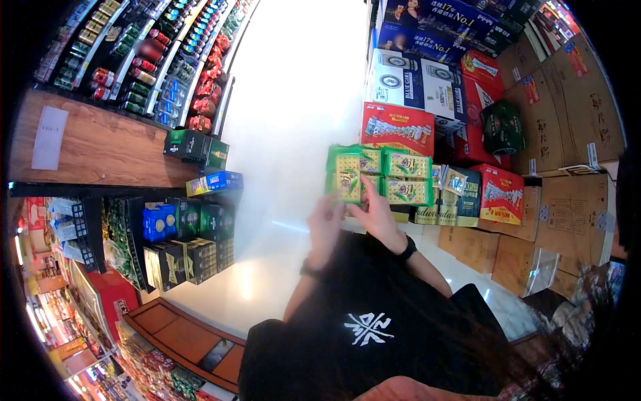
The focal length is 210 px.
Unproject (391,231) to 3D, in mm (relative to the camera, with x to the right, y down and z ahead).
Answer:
(148, 64, 411)

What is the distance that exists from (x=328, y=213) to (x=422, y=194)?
23.9 cm

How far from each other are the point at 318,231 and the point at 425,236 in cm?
120.0

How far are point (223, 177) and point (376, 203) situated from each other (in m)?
1.197

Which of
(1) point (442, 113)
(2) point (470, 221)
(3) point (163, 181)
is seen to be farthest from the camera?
(3) point (163, 181)

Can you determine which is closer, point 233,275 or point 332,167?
point 332,167

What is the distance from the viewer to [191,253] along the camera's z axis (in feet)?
3.562

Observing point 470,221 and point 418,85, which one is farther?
point 418,85

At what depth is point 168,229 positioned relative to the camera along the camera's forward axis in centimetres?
98.1

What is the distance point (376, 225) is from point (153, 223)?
1143 millimetres

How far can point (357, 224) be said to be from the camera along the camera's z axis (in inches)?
17.11

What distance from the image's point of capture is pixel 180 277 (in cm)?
97.6

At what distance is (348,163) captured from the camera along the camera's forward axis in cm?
47.1

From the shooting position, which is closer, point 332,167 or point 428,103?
point 332,167

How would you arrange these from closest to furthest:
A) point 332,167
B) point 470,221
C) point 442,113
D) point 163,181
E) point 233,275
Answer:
point 332,167 < point 470,221 < point 442,113 < point 163,181 < point 233,275

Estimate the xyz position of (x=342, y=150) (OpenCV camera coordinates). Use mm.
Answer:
(54, -122, 483)

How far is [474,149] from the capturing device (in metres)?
0.658

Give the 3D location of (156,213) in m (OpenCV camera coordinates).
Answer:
(-0.942, 0.072, 0.902)

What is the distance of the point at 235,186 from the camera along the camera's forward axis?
1.494 meters

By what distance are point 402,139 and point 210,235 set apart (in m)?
1.370

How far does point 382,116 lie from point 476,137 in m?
0.443

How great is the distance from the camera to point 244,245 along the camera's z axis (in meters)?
1.603

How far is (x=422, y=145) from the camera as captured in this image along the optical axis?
0.662m
